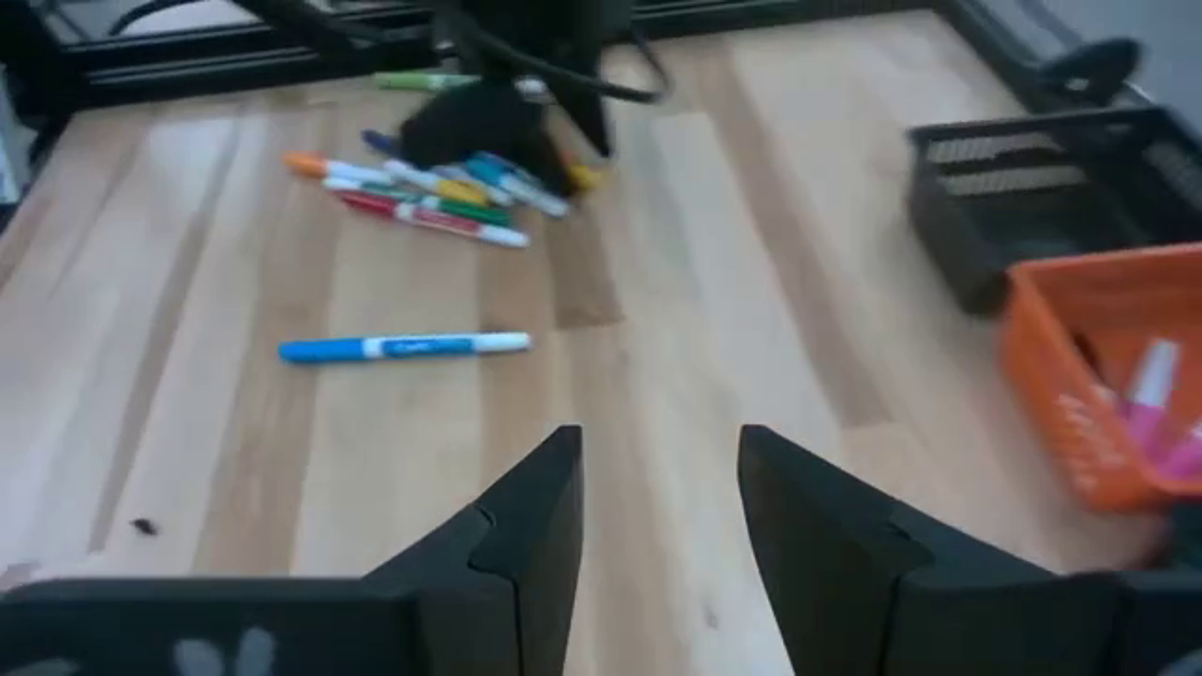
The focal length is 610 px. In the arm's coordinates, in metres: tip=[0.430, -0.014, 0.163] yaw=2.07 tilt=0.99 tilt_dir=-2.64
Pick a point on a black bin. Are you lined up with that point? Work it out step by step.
Black bin: at (1065, 184)
Spot straight below the gripper: (635, 637)
Error right in the picture ≈ 0.278 m
Error up in the picture ≈ 0.254 m
Picture right, in the arm's axes = (cos(yaw), sin(yaw)) = (cos(2.07), sin(2.07)) = (-0.479, 0.878)
Picture up, in the arm's axes = (-sin(yaw), cos(yaw)) = (-0.878, -0.479)
Move = error right × picture right + error up × picture up = 0.278 × (-0.479, 0.878) + 0.254 × (-0.878, -0.479) = (-0.356, 0.122) m
New position = tip + move = (0.430, -0.014) + (-0.356, 0.122) = (0.074, 0.108) m
Distance to move = √((-0.356)² + 0.122²) = 0.376 m
Lined up (within 0.02 m)? 0.376 ≥ 0.02, so no
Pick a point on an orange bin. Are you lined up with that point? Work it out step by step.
Orange bin: at (1099, 303)
Spot straight below the gripper: (635, 637)
Error right in the picture ≈ 0.237 m
Error up in the picture ≈ 0.144 m
Picture right, in the arm's axes = (cos(yaw), sin(yaw)) = (cos(2.07), sin(2.07)) = (-0.479, 0.878)
Picture up, in the arm's axes = (-sin(yaw), cos(yaw)) = (-0.878, -0.479)
Move = error right × picture right + error up × picture up = 0.237 × (-0.479, 0.878) + 0.144 × (-0.878, -0.479) = (-0.240, 0.139) m
New position = tip + move = (0.430, -0.014) + (-0.240, 0.139) = (0.190, 0.125) m
Distance to move = √((-0.240)² + 0.139²) = 0.277 m
Lined up (within 0.02 m)? 0.277 ≥ 0.02, so no
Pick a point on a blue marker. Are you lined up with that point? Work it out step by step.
Blue marker: at (453, 344)
Spot straight below the gripper: (635, 637)
Error right in the picture ≈ -0.094 m
Error up in the picture ≈ 0.143 m
Picture right, in the arm's axes = (cos(yaw), sin(yaw)) = (cos(2.07), sin(2.07)) = (-0.479, 0.878)
Picture up, in the arm's axes = (-sin(yaw), cos(yaw)) = (-0.878, -0.479)
Move = error right × picture right + error up × picture up = -0.094 × (-0.479, 0.878) + 0.143 × (-0.878, -0.479) = (-0.081, -0.151) m
New position = tip + move = (0.430, -0.014) + (-0.081, -0.151) = (0.349, -0.165) m
Distance to move = √((-0.081)² + (-0.151)²) = 0.171 m
Lined up (within 0.02 m)? 0.171 ≥ 0.02, so no
